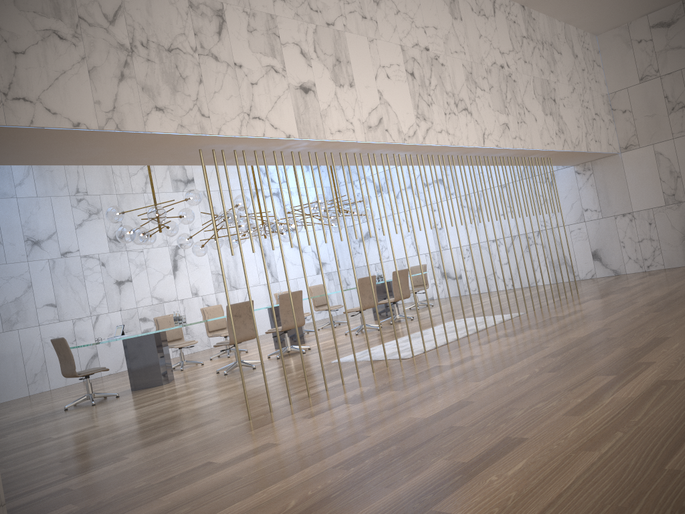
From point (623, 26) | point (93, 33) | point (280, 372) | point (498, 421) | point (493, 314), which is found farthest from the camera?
point (623, 26)

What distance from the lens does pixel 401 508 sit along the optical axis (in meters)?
2.73

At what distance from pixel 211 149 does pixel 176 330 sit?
6122mm

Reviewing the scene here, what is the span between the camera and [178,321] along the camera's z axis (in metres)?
9.47

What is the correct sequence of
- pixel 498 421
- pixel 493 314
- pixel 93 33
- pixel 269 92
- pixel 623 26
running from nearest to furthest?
pixel 498 421
pixel 93 33
pixel 269 92
pixel 493 314
pixel 623 26

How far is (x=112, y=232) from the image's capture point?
12.7 m

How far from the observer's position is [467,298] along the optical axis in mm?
14233

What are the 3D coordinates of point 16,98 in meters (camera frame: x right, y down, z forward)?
(-2.20, -1.07, 4.01)

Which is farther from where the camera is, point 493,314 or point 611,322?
point 493,314

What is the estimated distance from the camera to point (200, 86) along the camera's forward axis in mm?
5092

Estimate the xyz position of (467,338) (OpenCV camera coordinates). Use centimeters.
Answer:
(161, 105, 759)

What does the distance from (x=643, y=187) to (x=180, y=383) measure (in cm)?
970

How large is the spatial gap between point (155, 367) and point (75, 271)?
431 centimetres

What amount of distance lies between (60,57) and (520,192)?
11456 millimetres

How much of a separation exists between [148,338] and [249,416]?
417cm

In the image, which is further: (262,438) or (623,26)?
(623,26)

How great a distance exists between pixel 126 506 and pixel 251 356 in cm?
697

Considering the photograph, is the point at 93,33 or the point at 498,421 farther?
the point at 93,33

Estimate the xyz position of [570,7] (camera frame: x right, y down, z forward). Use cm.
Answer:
(404, -442, 1052)

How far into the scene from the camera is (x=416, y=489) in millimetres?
2917

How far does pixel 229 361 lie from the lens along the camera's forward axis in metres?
10.4

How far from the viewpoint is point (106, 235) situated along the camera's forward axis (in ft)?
41.3

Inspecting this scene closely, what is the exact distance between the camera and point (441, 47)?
7954 millimetres
